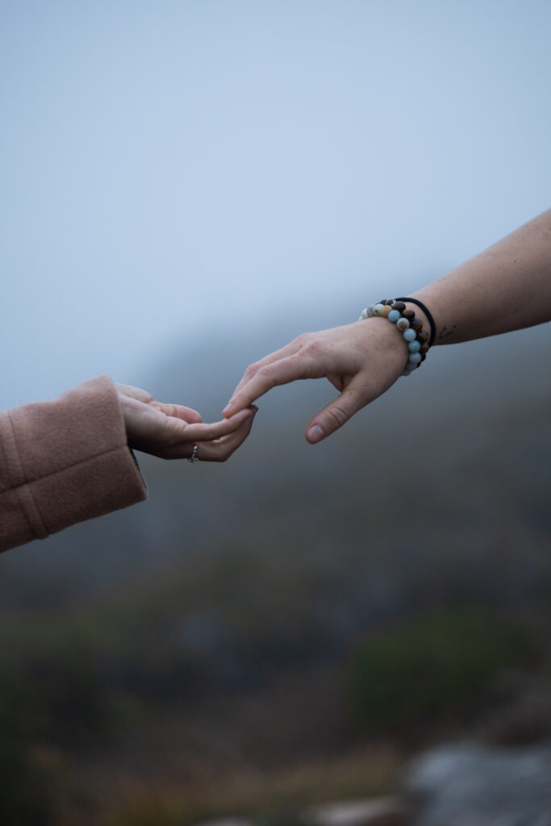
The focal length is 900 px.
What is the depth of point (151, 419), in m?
0.74
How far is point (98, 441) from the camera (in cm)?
69.9
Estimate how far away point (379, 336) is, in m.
0.80
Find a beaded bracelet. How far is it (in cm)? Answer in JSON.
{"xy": [405, 328], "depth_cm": 80.0}
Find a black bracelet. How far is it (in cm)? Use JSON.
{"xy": [427, 315], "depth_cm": 80.9}
